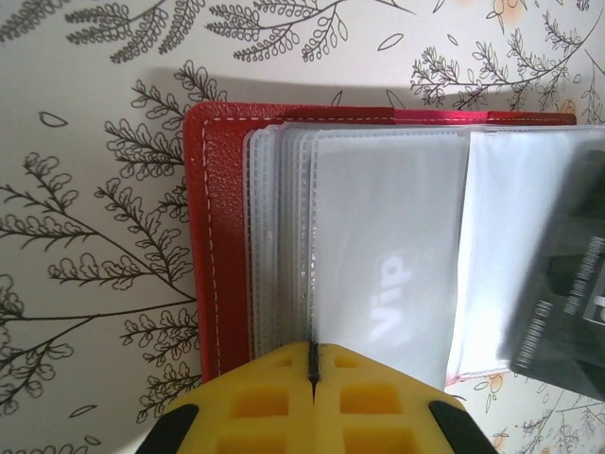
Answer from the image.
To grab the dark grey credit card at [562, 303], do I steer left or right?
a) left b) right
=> b) right
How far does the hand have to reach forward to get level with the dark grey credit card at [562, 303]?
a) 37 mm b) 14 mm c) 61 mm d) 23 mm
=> a) 37 mm
